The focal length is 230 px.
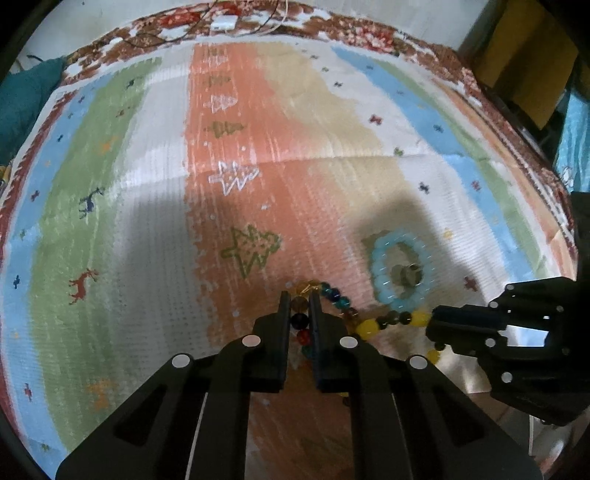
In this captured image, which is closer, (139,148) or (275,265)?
(275,265)

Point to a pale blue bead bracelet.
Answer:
[375, 265]

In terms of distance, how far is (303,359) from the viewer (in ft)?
0.425

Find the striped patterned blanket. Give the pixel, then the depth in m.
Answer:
[295, 177], 0.191 m

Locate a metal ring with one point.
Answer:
[406,275]

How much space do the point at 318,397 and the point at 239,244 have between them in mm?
117

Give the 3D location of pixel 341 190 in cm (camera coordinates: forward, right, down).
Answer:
(19.5, 3.8, -4.8)

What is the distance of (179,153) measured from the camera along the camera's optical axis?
0.180 metres

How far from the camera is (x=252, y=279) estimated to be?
14.7 centimetres

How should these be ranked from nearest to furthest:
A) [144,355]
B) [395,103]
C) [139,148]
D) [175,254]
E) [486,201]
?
[144,355], [175,254], [139,148], [486,201], [395,103]

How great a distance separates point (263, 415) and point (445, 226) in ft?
0.777

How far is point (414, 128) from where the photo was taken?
0.921 feet

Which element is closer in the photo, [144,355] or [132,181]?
[144,355]

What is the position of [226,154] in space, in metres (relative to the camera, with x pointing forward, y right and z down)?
(0.189, -0.066, -0.082)

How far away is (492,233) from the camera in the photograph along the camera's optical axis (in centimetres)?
22.2

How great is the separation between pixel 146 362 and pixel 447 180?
0.355m

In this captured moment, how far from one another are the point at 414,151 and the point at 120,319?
0.348 metres

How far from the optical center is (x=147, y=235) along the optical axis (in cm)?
14.3

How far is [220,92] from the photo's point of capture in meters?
0.237

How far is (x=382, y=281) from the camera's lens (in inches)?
6.45
